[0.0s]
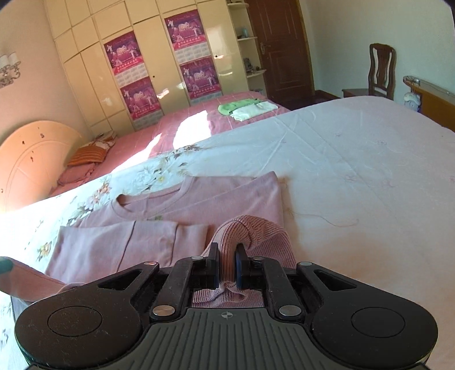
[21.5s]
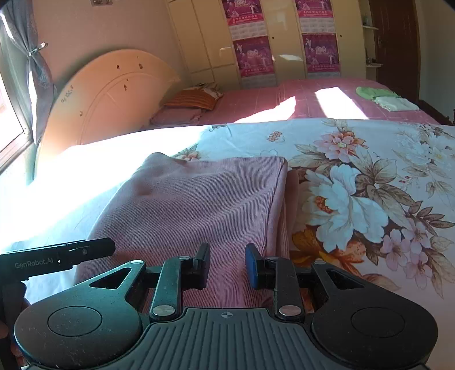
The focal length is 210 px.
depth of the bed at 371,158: 1 foot
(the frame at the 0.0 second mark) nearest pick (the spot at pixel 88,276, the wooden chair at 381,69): the spot at pixel 88,276
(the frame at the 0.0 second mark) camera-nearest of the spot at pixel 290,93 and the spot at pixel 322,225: the spot at pixel 322,225
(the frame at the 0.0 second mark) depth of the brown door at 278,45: 9 feet
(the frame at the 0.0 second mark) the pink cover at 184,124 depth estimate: 5 feet
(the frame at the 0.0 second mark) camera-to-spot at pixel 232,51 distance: 7 feet
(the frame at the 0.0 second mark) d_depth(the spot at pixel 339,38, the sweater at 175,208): 5 feet
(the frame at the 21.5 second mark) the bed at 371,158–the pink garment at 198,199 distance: 1 foot
